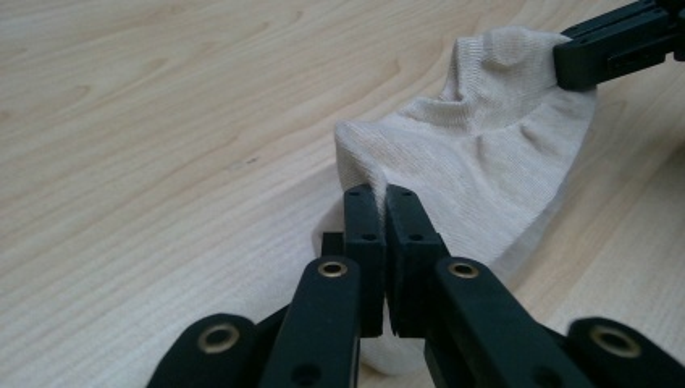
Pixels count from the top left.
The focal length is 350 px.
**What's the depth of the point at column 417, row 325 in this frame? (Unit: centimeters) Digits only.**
8.1

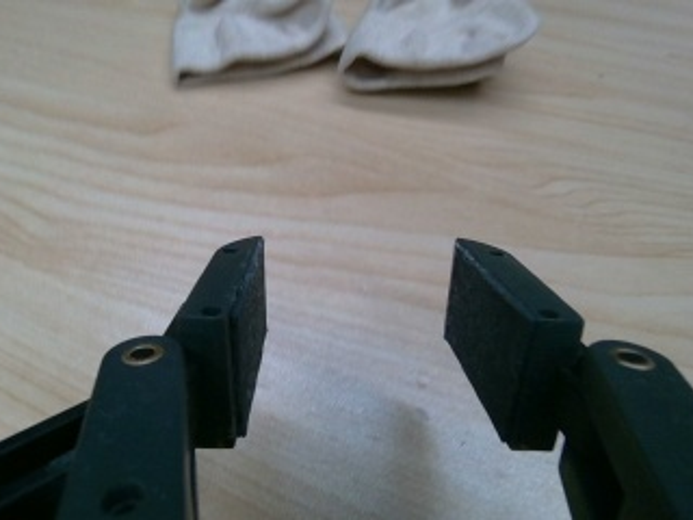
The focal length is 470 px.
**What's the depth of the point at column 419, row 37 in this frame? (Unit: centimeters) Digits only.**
20.9

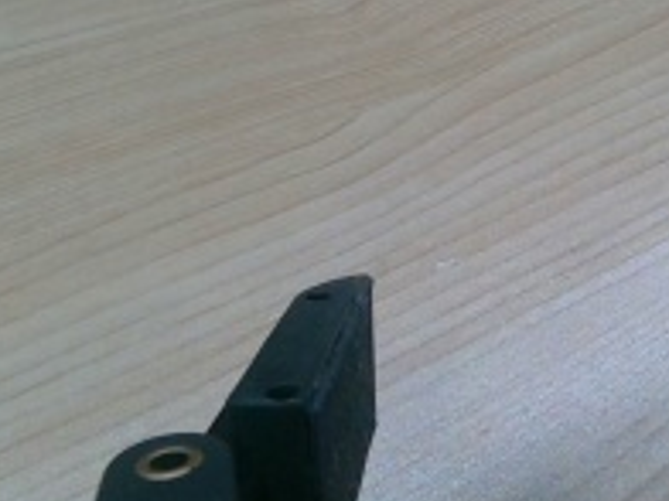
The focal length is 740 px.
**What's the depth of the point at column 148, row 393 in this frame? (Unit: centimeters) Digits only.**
15.2

